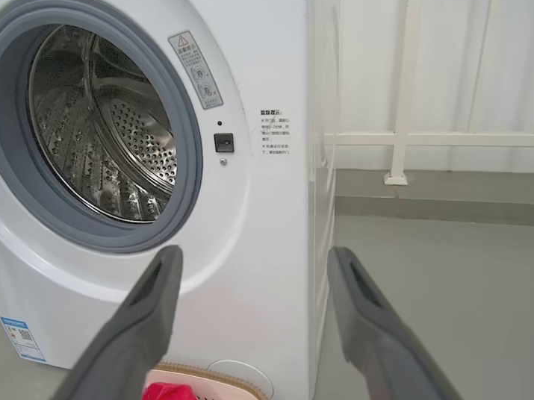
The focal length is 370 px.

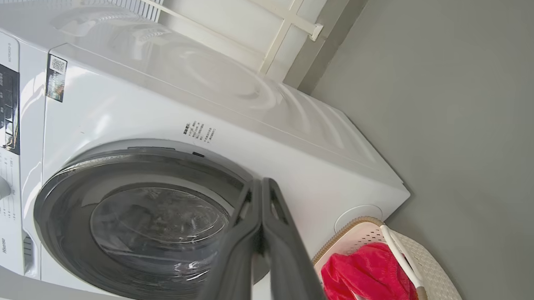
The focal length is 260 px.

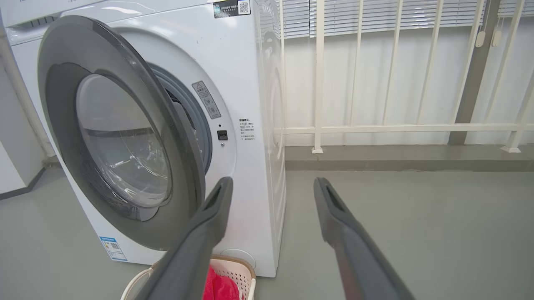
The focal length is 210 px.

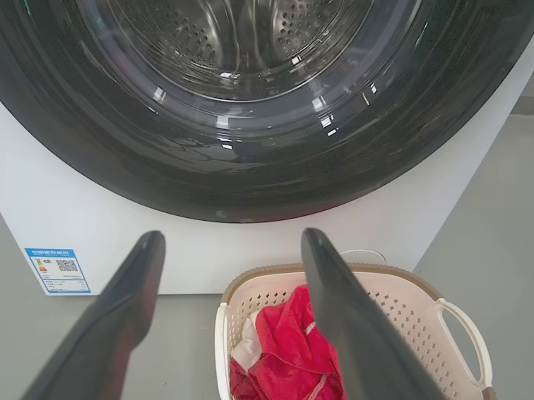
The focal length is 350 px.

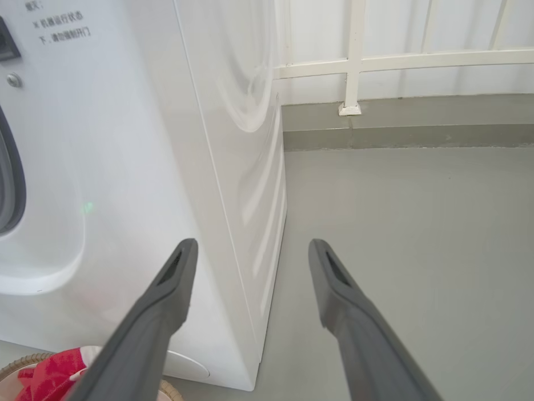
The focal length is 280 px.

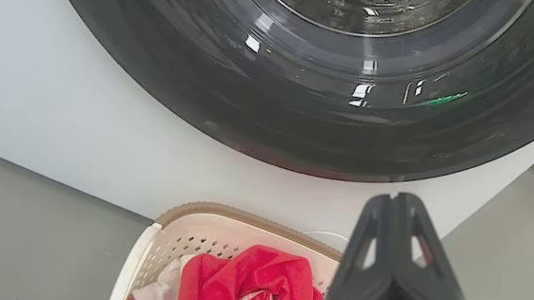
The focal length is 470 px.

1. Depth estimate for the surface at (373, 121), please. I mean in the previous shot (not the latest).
941 mm
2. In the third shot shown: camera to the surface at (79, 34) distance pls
321 mm
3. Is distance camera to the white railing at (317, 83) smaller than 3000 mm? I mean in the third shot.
yes
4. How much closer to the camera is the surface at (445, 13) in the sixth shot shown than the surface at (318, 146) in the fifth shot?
552 mm
